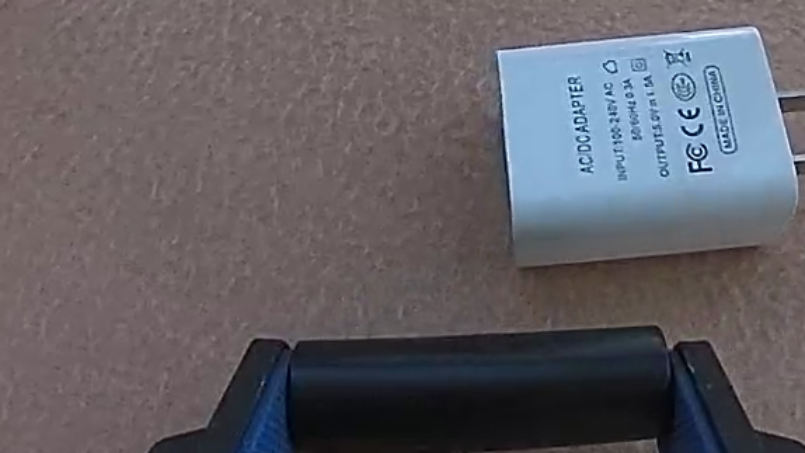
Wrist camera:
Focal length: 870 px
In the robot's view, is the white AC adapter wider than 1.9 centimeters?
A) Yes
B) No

A) Yes

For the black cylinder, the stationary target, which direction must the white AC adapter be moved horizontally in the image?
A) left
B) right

A) left

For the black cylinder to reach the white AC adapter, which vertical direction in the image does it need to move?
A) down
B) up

B) up

